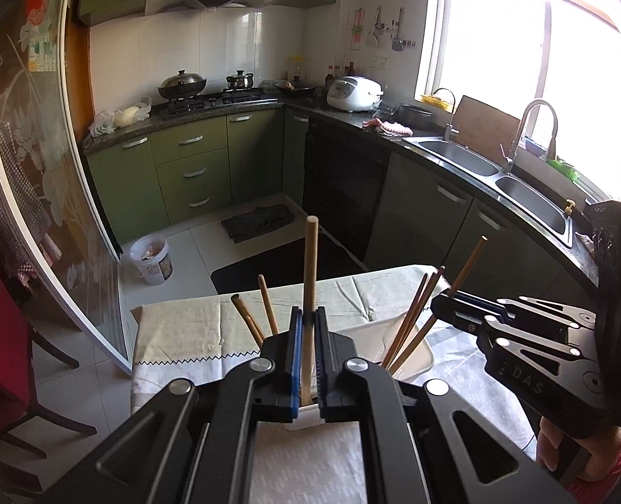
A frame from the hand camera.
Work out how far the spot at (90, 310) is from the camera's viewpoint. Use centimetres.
68.2

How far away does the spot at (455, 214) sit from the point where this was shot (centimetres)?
82.5

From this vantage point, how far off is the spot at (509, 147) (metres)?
0.885

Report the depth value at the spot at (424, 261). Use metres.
1.036

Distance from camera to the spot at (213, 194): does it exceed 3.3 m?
no

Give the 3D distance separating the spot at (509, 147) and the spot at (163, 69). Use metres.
2.171

